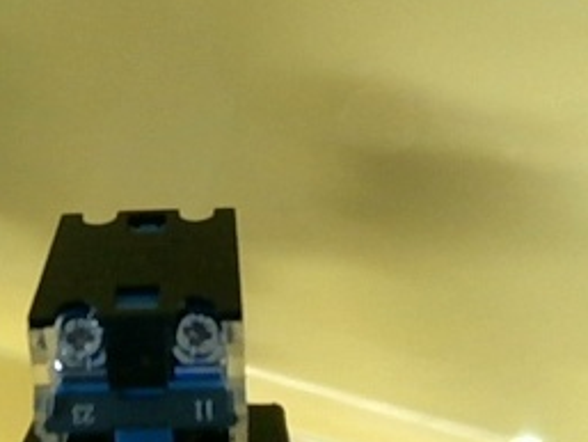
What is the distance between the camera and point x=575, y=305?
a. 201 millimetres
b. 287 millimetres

a

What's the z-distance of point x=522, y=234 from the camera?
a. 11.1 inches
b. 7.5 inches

b

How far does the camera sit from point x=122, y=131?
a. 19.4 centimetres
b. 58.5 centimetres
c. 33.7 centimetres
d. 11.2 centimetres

a

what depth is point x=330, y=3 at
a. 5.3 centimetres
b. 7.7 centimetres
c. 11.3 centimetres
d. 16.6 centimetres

d

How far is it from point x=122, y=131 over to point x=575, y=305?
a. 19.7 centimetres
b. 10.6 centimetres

b

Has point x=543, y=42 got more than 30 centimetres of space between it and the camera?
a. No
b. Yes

a

